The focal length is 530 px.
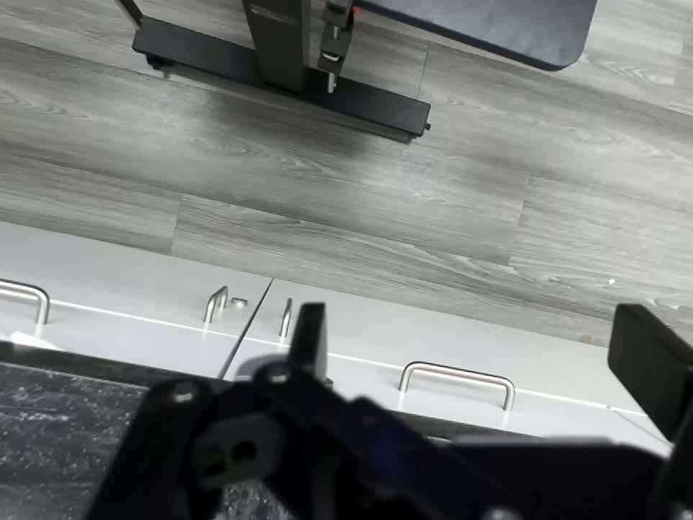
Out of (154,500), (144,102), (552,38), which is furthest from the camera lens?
(144,102)

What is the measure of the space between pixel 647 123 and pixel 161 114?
120.7cm

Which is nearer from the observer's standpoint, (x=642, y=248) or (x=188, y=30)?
(x=188, y=30)

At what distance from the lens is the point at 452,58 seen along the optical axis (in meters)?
1.284

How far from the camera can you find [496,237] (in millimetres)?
1326

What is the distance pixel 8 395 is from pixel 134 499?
0.985 ft

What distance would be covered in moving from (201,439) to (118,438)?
27.4 centimetres

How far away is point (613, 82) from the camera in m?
1.320

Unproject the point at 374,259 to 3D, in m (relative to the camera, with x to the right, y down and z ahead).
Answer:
(0.069, -0.001, 1.304)

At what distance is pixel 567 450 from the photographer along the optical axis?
9.3cm

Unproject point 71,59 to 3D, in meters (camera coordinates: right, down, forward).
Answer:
(-0.618, -0.452, 1.222)

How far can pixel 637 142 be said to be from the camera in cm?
133.8

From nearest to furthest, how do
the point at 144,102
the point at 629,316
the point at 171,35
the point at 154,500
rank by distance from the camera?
the point at 154,500 < the point at 629,316 < the point at 171,35 < the point at 144,102

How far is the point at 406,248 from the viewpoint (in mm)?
1308

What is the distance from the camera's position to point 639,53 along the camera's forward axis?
1.320 m

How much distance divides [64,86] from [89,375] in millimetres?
1113

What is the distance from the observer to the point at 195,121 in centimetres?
124.9

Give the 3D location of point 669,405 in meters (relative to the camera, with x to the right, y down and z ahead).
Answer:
(0.079, 0.036, 0.127)

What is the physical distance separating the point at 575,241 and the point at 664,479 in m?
1.385

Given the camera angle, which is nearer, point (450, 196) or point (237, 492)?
point (237, 492)

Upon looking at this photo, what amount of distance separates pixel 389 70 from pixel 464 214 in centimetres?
39.3

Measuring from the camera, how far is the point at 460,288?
1.327 m
